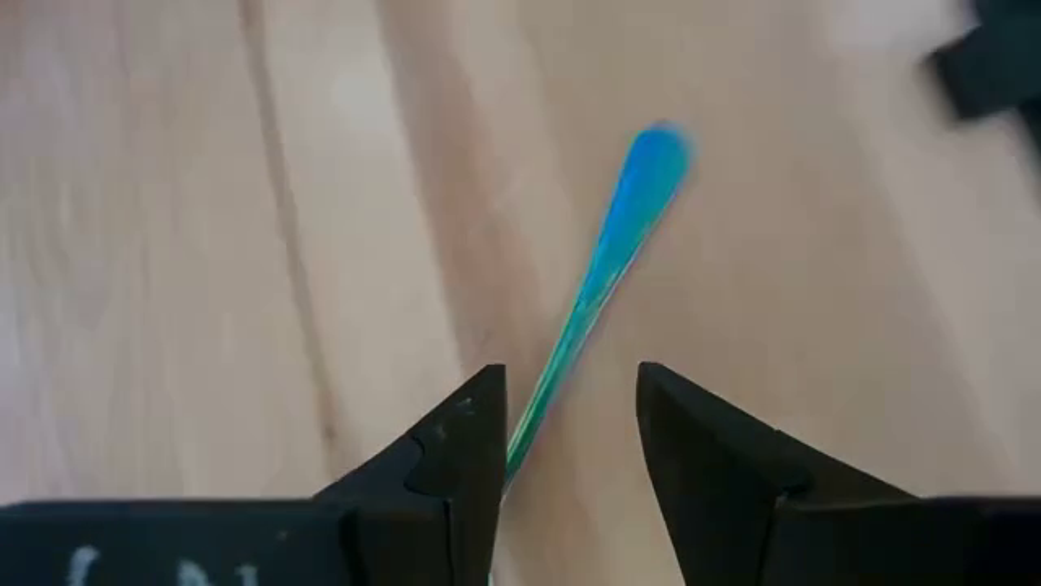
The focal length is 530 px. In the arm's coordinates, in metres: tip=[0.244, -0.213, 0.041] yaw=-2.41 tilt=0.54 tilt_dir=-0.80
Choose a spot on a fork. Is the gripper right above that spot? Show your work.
Fork: pixel (610, 262)
Where the gripper would land: (562, 392)
Error right in the image ≈ 0.016 m
Error up in the image ≈ 0.040 m
Image right, in the arm's axes = (cos(yaw), sin(yaw)) = (cos(-2.41), sin(-2.41)) = (-0.744, -0.668)
Image up, in the arm's axes = (-sin(yaw), cos(yaw)) = (0.668, -0.744)
Move = error right · image right + error up · image up = 0.016 · (-0.744, -0.668) + 0.040 · (0.668, -0.744) = (0.015, -0.040) m
New position = tip + move = (0.244, -0.213) + (0.015, -0.040) = (0.259, -0.253) m
Distance to move = √(0.015² + (-0.040)²) = 0.043 m
Lined up (within 0.02 m)? 0.043 ≥ 0.02, so no
